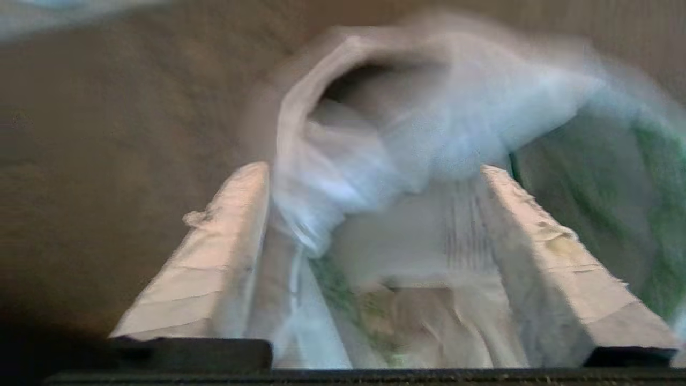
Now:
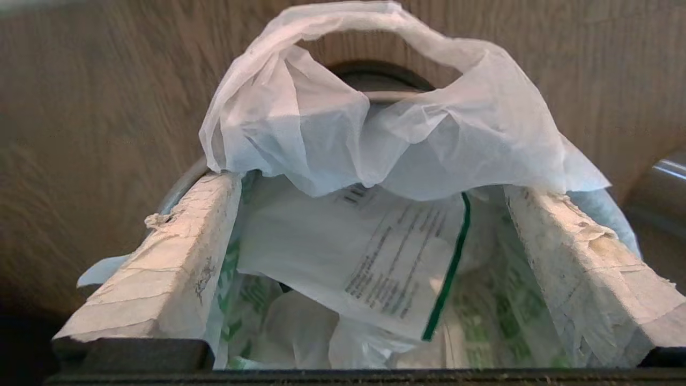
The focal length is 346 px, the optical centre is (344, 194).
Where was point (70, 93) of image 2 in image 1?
[72, 114]
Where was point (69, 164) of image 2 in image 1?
[72, 182]
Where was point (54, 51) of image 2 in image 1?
[55, 74]
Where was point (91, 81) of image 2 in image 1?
[93, 102]
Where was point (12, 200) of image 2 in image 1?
[15, 221]
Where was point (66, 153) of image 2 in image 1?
[69, 172]
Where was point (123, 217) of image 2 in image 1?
[128, 231]
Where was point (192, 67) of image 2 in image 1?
[192, 84]
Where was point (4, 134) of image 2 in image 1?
[6, 156]
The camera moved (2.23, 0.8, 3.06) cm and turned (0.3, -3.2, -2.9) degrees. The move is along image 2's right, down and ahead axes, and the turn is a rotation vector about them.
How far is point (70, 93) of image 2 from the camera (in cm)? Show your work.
Same point in image 1: (72, 114)
Lens distortion: small
Corrected for the turn = (72, 114) rotated by (-0.3, 3.2, 2.9) degrees = (106, 106)
Shift in x = 106 − 70 = 36 px
Pixels from centre = 106 − 344 = -238 px
Depth = (focal length × move right − pixels from centre × move ahead) / shift = (346 × 2.23 − (-238) × 3.06) / 36 = (771.58 − (-728.28)) / 36 = 1499.86 / 36 = 41.7 cm
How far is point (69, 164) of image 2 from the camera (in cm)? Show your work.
Same point in image 1: (72, 182)
Lens distortion: small
Corrected for the turn = (72, 182) rotated by (-0.3, 3.2, 2.9) degrees = (103, 172)
Shift in x = 103 − 69 = 34 px
Pixels from centre = 103 − 344 = -241 px
Depth = (focal length × move right − pixels from centre × move ahead) / shift = (346 × 2.23 − (-241) × 3.06) / 34 = (771.58 − (-737.46)) / 34 = 1509.04 / 34 = 44.4 cm
